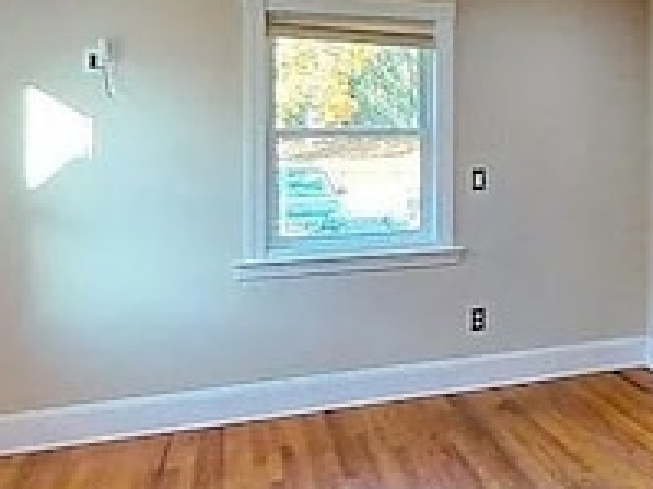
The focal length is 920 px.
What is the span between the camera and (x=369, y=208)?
499cm

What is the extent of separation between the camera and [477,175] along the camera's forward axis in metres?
4.98

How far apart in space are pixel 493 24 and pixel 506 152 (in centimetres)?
70

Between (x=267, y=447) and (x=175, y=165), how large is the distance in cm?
139

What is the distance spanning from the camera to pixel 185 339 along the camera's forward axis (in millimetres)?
4724

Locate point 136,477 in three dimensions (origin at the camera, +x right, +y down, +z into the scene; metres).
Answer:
(-0.72, 0.95, 4.07)

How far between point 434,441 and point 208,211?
1.55 meters

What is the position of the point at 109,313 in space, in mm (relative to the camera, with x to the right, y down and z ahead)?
(-934, 318, 4620)

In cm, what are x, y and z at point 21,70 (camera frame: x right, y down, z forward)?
(-125, -75, 444)

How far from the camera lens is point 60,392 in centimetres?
460

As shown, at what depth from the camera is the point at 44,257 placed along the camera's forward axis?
4.53 m

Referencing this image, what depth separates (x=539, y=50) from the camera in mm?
4992

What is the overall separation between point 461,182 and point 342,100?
29.6 inches

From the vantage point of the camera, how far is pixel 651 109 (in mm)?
5094

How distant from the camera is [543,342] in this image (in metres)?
5.14

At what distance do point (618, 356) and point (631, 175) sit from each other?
3.55 ft

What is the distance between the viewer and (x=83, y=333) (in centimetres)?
460

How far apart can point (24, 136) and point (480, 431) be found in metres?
2.41
